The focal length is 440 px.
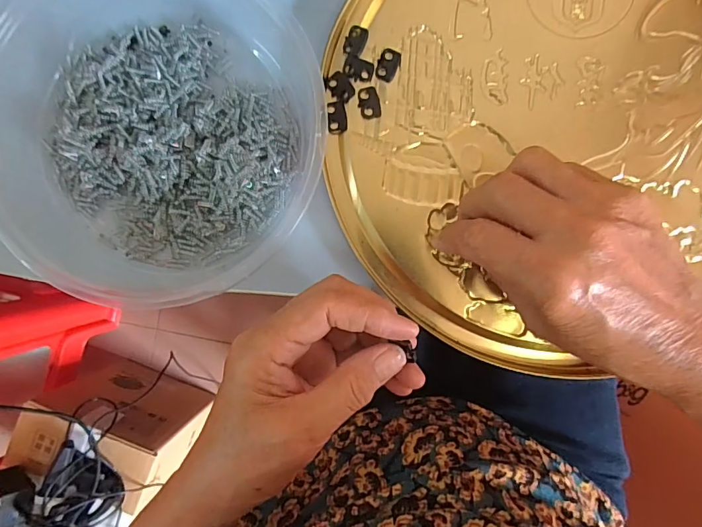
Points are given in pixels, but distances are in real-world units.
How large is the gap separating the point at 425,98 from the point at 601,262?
0.475ft

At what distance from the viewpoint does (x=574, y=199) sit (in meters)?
0.21

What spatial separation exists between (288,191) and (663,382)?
0.22 m

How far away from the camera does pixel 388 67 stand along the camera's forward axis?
0.898 feet

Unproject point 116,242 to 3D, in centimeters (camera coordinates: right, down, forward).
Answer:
(-14.5, -1.3, 27.6)

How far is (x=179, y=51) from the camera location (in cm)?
27.0

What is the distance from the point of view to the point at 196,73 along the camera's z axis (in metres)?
0.27

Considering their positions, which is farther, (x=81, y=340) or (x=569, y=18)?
(x=81, y=340)

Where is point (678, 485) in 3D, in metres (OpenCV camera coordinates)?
(0.402, 0.272, 0.545)

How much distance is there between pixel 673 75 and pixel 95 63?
34.3cm

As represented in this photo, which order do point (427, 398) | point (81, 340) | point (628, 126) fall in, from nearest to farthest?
point (628, 126) < point (427, 398) < point (81, 340)

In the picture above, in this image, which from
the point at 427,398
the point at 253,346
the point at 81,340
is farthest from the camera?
the point at 81,340

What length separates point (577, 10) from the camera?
271mm

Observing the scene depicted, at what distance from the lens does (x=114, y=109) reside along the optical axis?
0.854 feet

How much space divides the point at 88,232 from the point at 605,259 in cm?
28.2

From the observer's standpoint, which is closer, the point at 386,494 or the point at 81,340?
the point at 386,494

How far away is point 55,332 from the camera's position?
0.86 metres

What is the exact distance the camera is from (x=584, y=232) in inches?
7.64

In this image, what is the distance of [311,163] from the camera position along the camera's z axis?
10.80 inches

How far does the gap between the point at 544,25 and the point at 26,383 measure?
1.36 m

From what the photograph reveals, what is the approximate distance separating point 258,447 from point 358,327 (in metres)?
0.07

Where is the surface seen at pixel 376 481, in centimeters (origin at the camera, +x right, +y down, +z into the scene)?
(1.7, 14.9, 30.4)

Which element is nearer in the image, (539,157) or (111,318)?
(539,157)
